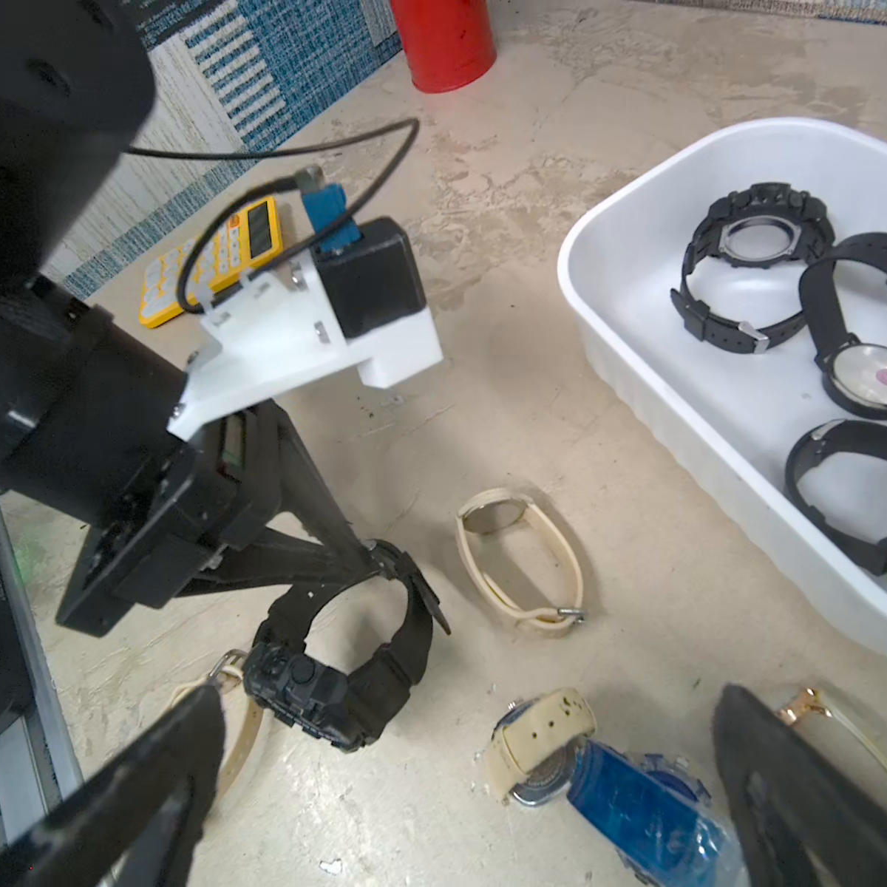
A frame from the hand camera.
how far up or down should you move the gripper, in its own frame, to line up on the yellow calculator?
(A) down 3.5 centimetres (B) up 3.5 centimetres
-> (B)
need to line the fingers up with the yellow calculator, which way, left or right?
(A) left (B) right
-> (A)
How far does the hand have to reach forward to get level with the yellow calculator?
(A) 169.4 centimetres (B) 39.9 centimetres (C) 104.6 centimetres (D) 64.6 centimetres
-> (B)
